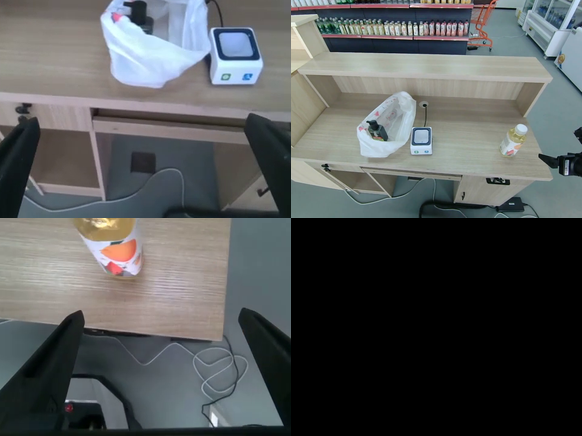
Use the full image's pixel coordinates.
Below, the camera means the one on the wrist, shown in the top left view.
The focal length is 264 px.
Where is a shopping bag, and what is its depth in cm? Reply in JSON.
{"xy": [153, 42], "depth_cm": 44.8}
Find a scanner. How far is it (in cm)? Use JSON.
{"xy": [235, 55], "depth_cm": 50.0}
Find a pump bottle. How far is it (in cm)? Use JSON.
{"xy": [140, 10], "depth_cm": 46.8}
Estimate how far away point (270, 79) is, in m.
0.544
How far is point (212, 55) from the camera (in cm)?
51.6
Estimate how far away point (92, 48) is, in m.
0.587
